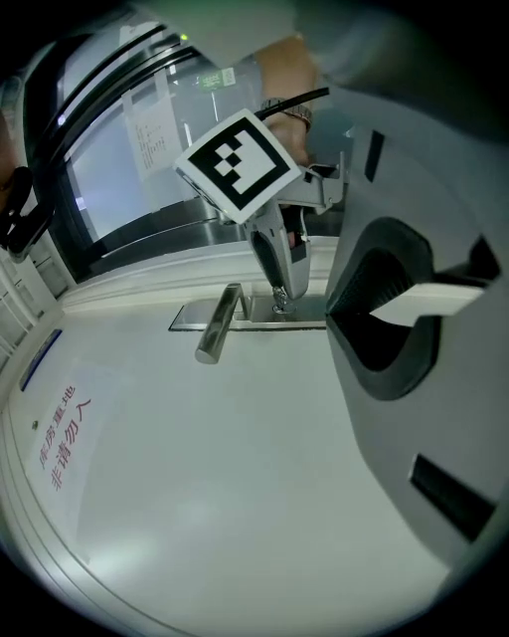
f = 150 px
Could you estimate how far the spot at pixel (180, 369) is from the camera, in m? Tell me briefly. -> The camera is 0.185 metres from the spot at pixel (180, 369).
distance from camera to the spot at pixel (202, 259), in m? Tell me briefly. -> The spot at pixel (202, 259) sits about 0.337 metres away.
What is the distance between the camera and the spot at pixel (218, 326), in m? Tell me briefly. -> About 0.145 metres.
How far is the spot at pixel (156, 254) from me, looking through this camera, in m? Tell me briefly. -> The camera is 0.576 metres from the spot at pixel (156, 254).
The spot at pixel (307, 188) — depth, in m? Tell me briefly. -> Looks like 0.092 metres.
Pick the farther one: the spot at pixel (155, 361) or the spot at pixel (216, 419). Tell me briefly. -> The spot at pixel (155, 361) lies farther out.
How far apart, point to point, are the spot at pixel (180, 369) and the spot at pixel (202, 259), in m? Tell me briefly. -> Best guess: 0.261 metres.
